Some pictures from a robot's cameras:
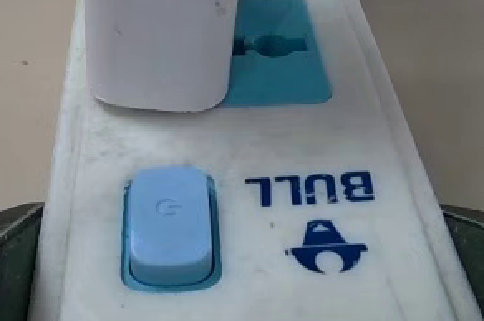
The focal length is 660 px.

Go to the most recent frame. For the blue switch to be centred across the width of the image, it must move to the right.
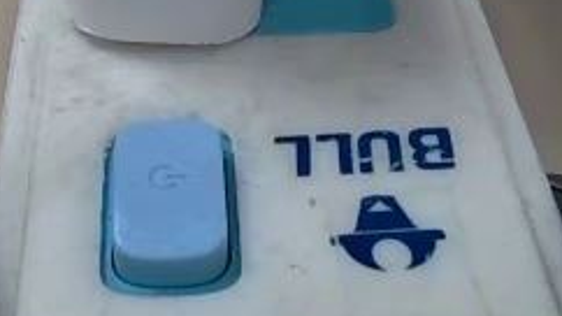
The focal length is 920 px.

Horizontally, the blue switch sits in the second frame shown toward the left.
